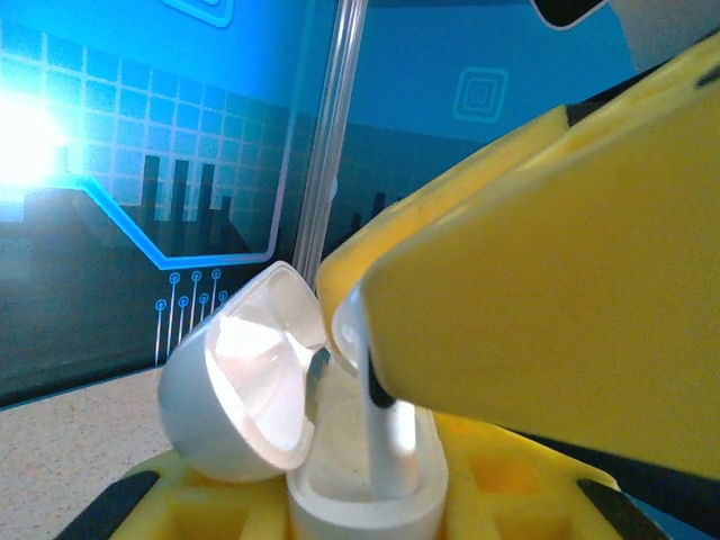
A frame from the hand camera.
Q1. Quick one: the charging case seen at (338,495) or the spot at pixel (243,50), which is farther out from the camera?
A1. The spot at pixel (243,50).

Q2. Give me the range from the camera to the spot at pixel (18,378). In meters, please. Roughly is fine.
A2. 0.51 meters.

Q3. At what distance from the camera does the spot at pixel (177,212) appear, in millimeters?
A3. 615 millimeters.

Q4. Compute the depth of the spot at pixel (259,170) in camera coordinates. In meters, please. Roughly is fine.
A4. 0.71 meters.

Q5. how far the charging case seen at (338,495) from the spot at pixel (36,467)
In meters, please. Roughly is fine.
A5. 0.50 meters.

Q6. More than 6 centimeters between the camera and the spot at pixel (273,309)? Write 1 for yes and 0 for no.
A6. 1

